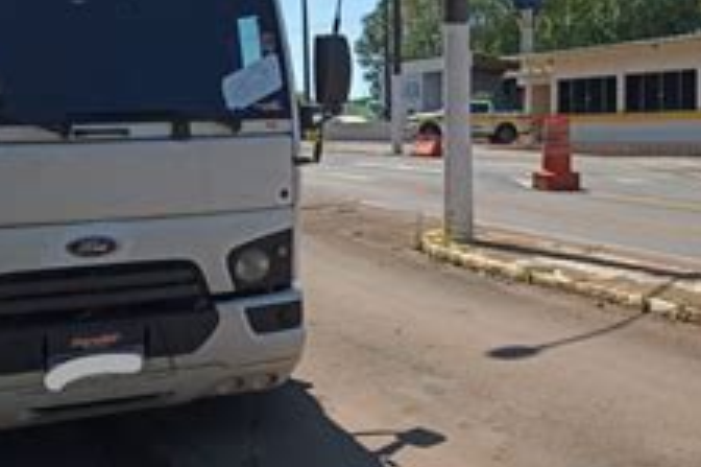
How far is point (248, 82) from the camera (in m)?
6.133
